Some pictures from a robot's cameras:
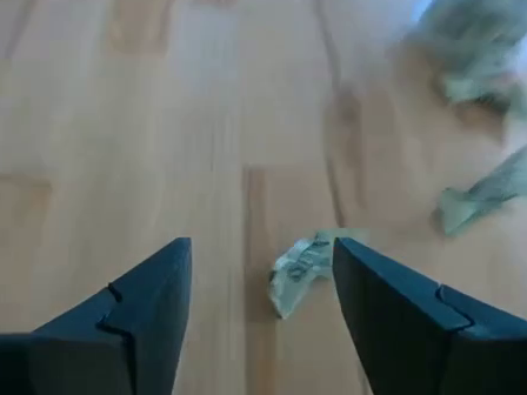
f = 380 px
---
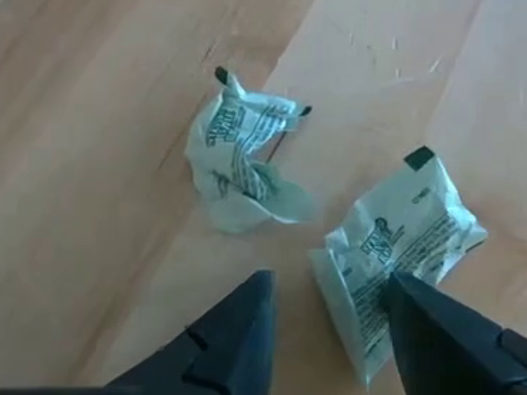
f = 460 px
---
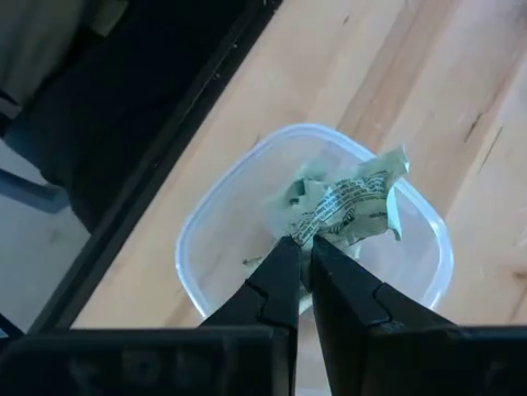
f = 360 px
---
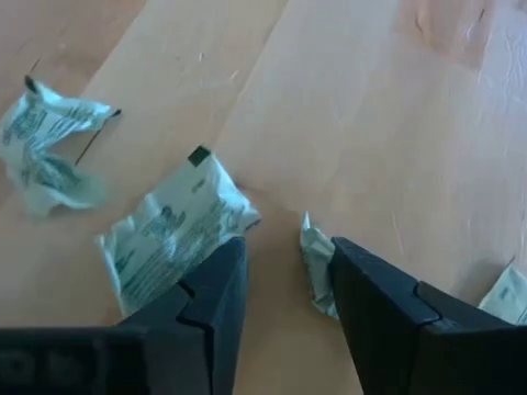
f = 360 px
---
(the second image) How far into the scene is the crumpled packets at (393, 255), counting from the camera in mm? 109
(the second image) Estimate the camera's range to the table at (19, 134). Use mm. 120
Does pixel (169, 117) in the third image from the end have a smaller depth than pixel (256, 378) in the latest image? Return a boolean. false
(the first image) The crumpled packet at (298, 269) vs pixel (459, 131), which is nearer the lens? crumpled packet at (298, 269)
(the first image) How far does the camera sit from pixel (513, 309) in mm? 172
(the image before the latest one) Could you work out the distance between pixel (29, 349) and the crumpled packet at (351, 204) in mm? 95
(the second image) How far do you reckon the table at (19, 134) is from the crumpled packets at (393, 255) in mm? 97
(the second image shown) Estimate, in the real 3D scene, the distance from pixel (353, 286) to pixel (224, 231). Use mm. 34
